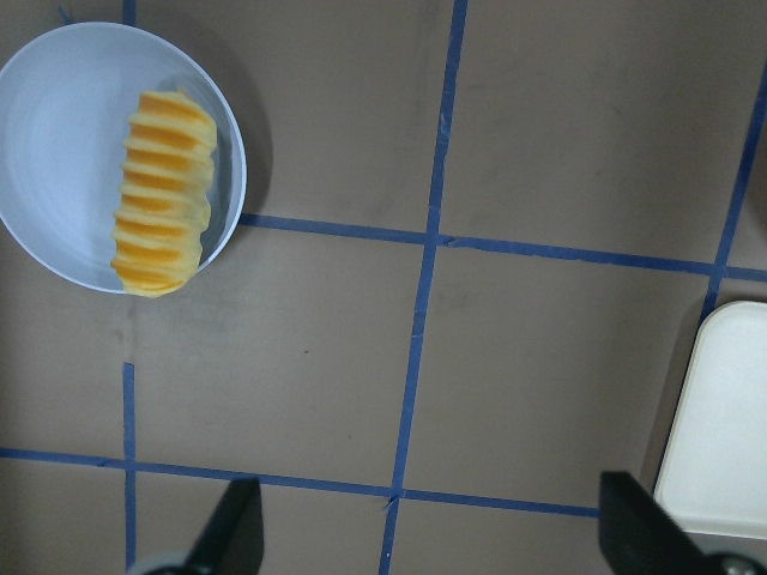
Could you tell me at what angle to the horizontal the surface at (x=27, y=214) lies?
44 deg
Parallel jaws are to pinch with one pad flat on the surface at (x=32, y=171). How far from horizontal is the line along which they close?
66 deg
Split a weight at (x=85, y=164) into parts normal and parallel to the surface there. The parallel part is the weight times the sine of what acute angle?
1 deg
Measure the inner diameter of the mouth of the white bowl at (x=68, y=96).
193 mm
